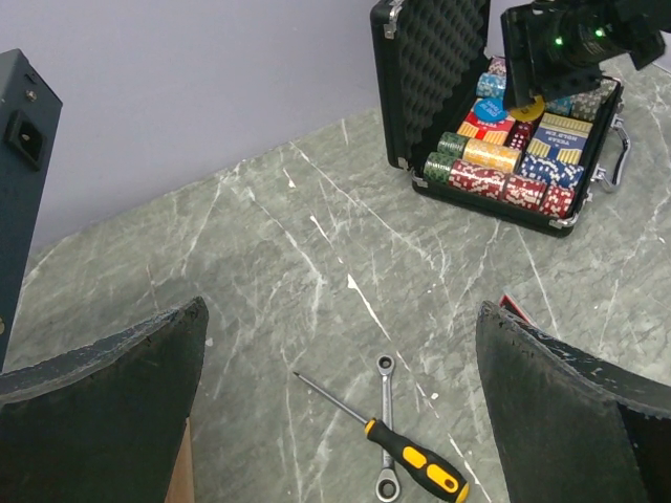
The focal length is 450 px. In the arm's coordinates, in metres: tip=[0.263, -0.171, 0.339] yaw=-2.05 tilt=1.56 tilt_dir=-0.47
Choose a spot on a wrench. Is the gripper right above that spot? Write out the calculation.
Wrench: at (387, 482)
Going straight down, the gripper lands at: (388, 499)
Gap right in the image ≈ 0.000 m
Gap up in the image ≈ 0.013 m
Image right, in the arm's axes = (cos(yaw), sin(yaw)) = (cos(-2.05), sin(-2.05)) = (-0.461, -0.887)
Image up, in the arm's axes = (-sin(yaw), cos(yaw)) = (0.887, -0.461)
Move = gap right × image right + gap up × image up = 0.000 × (-0.461, -0.887) + 0.013 × (0.887, -0.461) = (0.012, -0.006) m
Target = tip + move = (0.263, -0.171) + (0.012, -0.006) = (0.275, -0.177) m
Distance to move = √(0.012² + (-0.006)²) = 0.013 m
Lined up (within 0.02 m)? 0.013 < 0.02, so yes
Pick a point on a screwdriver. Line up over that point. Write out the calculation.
Screwdriver: at (433, 472)
Going straight down, the gripper lands at: (388, 499)
Gap right in the image ≈ 0.041 m
Gap up in the image ≈ 0.015 m
Image right, in the arm's axes = (cos(yaw), sin(yaw)) = (cos(-2.05), sin(-2.05)) = (-0.461, -0.887)
Image up, in the arm's axes = (-sin(yaw), cos(yaw)) = (0.887, -0.461)
Move = gap right × image right + gap up × image up = 0.041 × (-0.461, -0.887) + 0.015 × (0.887, -0.461) = (-0.006, -0.043) m
Target = tip + move = (0.263, -0.171) + (-0.006, -0.043) = (0.257, -0.214) m
Distance to move = √((-0.006)² + (-0.043)²) = 0.043 m
Lined up to begin with (within 0.02 m)? 0.043 ≥ 0.02, so no
